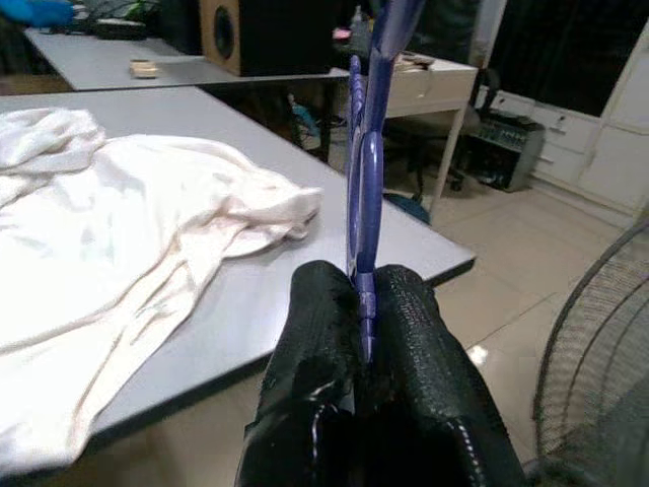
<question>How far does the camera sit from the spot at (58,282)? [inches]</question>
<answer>Roughly 11.5 in from the viewpoint.</answer>
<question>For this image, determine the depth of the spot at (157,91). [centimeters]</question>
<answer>It's about 80.5 cm away.</answer>
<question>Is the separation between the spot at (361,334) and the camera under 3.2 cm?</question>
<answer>No.</answer>
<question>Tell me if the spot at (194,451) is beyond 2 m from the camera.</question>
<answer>No.</answer>
